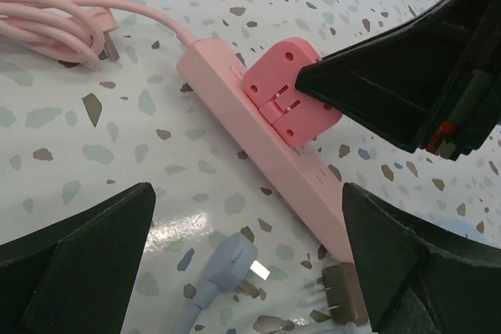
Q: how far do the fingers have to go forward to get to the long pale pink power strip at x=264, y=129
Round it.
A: Around 0.08 m to go.
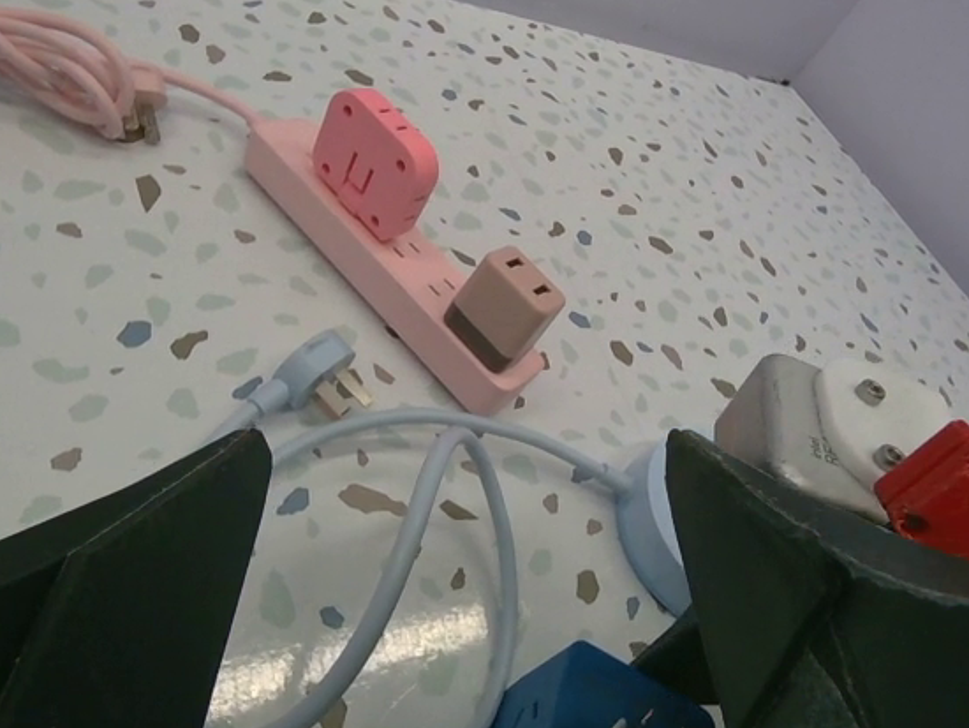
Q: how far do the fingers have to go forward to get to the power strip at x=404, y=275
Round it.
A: Around 0.17 m to go.
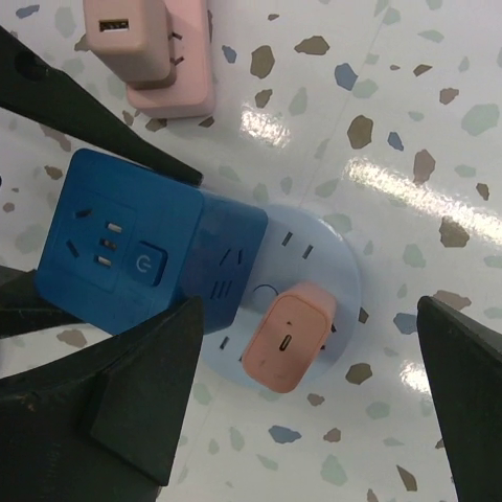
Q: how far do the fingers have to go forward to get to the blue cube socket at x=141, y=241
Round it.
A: Around 0.01 m to go.
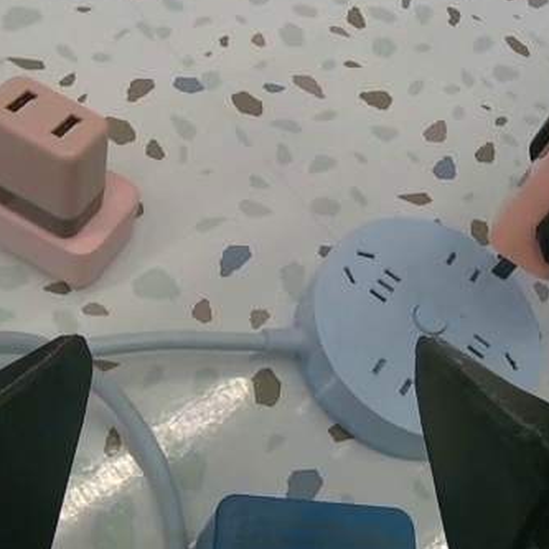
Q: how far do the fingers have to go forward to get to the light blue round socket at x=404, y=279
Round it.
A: Around 0.09 m to go.
